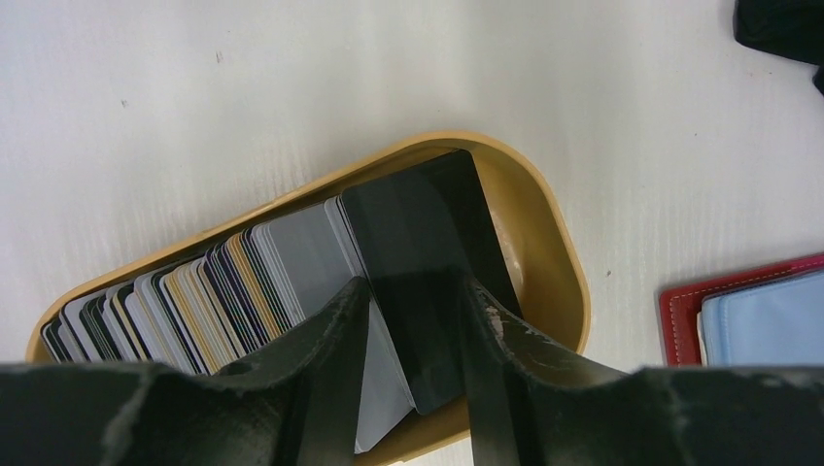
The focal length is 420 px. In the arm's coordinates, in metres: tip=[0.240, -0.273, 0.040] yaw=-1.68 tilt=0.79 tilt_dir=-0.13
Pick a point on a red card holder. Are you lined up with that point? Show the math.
Red card holder: at (682, 298)
Where the gripper would land, going straight down: (413, 286)
Error right in the picture ≈ 0.117 m
Error up in the picture ≈ -0.013 m
Picture right, in the arm's axes = (cos(yaw), sin(yaw)) = (cos(-1.68), sin(-1.68)) = (-0.109, -0.994)
Picture up, in the arm's axes = (-sin(yaw), cos(yaw)) = (0.994, -0.109)
Move = error right · picture right + error up · picture up = 0.117 · (-0.109, -0.994) + (-0.013) · (0.994, -0.109) = (-0.026, -0.115) m
Goal = tip + move = (0.240, -0.273) + (-0.026, -0.115) = (0.214, -0.388) m
Distance to move = √((-0.026)² + (-0.115)²) = 0.118 m
Lined up (within 0.02 m)? 0.118 ≥ 0.02, so no
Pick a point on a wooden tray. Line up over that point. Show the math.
Wooden tray: at (536, 245)
Where the gripper would land, going straight down: (413, 286)
Error right in the picture ≈ 0.049 m
Error up in the picture ≈ 0.012 m
Picture right, in the arm's axes = (cos(yaw), sin(yaw)) = (cos(-1.68), sin(-1.68)) = (-0.109, -0.994)
Picture up, in the arm's axes = (-sin(yaw), cos(yaw)) = (0.994, -0.109)
Move = error right · picture right + error up · picture up = 0.049 · (-0.109, -0.994) + 0.012 · (0.994, -0.109) = (0.007, -0.050) m
Goal = tip + move = (0.240, -0.273) + (0.007, -0.050) = (0.247, -0.323) m
Distance to move = √(0.007² + (-0.050)²) = 0.050 m
Lined up to begin with (within 0.02 m)? 0.050 ≥ 0.02, so no
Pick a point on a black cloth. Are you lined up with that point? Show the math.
Black cloth: at (779, 24)
Where the gripper would land, going straight down: (413, 286)
Error right in the picture ≈ 0.141 m
Error up in the picture ≈ 0.096 m
Picture right, in the arm's axes = (cos(yaw), sin(yaw)) = (cos(-1.68), sin(-1.68)) = (-0.109, -0.994)
Picture up, in the arm's axes = (-sin(yaw), cos(yaw)) = (0.994, -0.109)
Move = error right · picture right + error up · picture up = 0.141 · (-0.109, -0.994) + 0.096 · (0.994, -0.109) = (0.080, -0.151) m
Goal = tip + move = (0.240, -0.273) + (0.080, -0.151) = (0.320, -0.424) m
Distance to move = √(0.080² + (-0.151)²) = 0.171 m
Lined up (within 0.02 m)? 0.171 ≥ 0.02, so no
